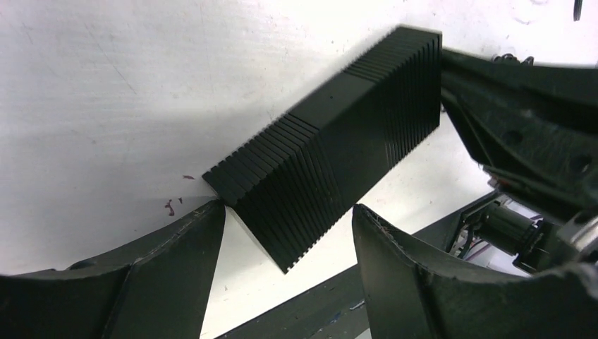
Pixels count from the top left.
Pixel column 527, row 19 — depth (centimeters)?
28.1 centimetres
Estimate the real-world distance between pixel column 546, row 276 and the switch at pixel column 331, row 166. Use centimeters.
11.6 centimetres
From the camera's point of view, is the switch at pixel column 331, row 166 or pixel column 551, row 249 farther away?
pixel column 551, row 249
Would you say pixel column 419, row 112 or pixel column 546, row 276 is farther from the camera?
pixel column 419, row 112
